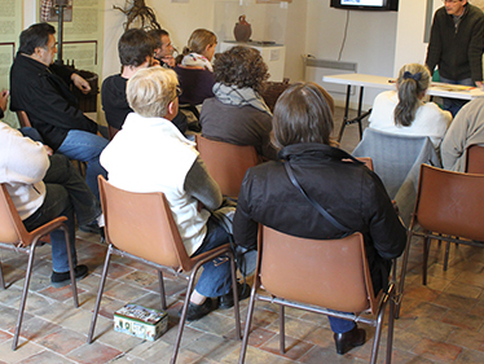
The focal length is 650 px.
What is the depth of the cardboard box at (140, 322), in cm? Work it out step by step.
Edges: (113, 314), (167, 328)
Actual span ≈ 24.2 cm
Apparent span = √((167 − 113)² + (328 − 314)²) = 56 px
Distance = focal length × actual span ÷ apparent span = 650 × 24.2 ÷ 56 = 280.9 cm
